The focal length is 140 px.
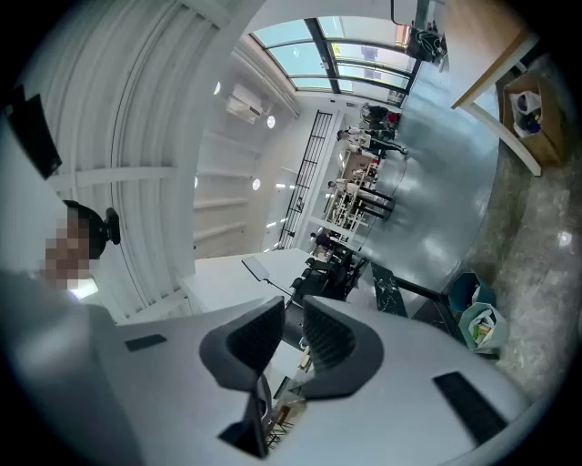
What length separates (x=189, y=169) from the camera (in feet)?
4.27

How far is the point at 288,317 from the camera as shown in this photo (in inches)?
74.89

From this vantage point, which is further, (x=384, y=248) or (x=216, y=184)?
(x=216, y=184)

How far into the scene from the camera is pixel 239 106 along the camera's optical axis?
12.307 feet

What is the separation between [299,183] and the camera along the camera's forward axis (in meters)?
7.45

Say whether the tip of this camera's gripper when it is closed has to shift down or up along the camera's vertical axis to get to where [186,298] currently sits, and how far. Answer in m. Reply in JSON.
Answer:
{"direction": "down", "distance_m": 1.136}

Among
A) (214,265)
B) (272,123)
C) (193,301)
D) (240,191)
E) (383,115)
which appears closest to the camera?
(193,301)

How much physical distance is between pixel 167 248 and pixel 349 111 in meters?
7.95

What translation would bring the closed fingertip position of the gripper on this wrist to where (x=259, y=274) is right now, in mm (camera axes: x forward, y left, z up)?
(1813, 467, -602)

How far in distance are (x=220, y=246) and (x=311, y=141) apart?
764.0 cm

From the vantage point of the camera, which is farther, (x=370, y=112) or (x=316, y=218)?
(x=316, y=218)

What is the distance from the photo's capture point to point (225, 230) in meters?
7.26

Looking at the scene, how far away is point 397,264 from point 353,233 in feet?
16.79

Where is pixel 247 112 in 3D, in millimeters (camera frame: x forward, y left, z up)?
(4012, 1627, 4306)

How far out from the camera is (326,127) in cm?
584.2

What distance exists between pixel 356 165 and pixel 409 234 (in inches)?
337.10

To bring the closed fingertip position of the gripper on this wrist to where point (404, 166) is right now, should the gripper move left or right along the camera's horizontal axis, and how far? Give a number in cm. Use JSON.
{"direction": "right", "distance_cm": 252.6}

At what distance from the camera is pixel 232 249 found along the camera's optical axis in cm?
843.2

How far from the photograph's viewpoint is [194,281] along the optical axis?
72.59 inches

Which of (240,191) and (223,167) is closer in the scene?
(223,167)

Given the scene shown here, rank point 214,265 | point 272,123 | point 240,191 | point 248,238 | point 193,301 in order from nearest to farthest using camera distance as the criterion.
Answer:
point 193,301, point 214,265, point 272,123, point 240,191, point 248,238

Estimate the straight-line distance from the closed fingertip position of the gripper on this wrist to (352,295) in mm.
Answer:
867

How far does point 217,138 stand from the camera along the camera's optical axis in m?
4.71

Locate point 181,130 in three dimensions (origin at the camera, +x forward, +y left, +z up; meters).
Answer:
(1.056, 1.207, 1.080)

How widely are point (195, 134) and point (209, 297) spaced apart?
219.9 centimetres

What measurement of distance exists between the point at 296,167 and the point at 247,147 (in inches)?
108.11

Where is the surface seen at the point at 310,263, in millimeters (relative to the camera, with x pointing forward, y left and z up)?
(2947, -405, -746)
